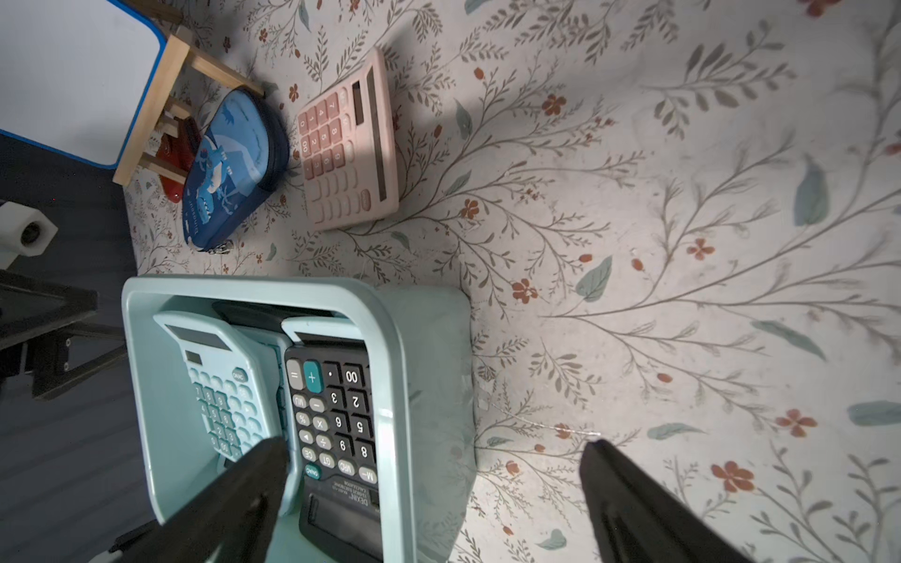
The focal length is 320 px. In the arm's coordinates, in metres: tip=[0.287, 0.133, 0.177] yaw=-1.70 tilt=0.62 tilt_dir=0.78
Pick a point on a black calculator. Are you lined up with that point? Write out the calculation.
Black calculator: pixel (336, 414)
Going straight down, the gripper lands at: (549, 324)
Offset right in the picture ≈ -0.133 m
Offset up in the picture ≈ -0.059 m
Picture right, in the arm's axes = (cos(yaw), sin(yaw)) = (cos(-1.70), sin(-1.70)) = (-0.129, -0.992)
Picture up, in the arm's axes = (-sin(yaw), cos(yaw)) = (0.992, -0.129)
Move = offset right × picture right + offset up × picture up = -0.133 × (-0.129, -0.992) + (-0.059) × (0.992, -0.129) = (-0.041, 0.140) m
Target = tip + move = (0.287, 0.133) + (-0.041, 0.140) = (0.246, 0.273) m
Length of the move = √((-0.041)² + 0.140²) = 0.146 m
Lined up (within 0.02 m)? 0.146 ≥ 0.02, so no
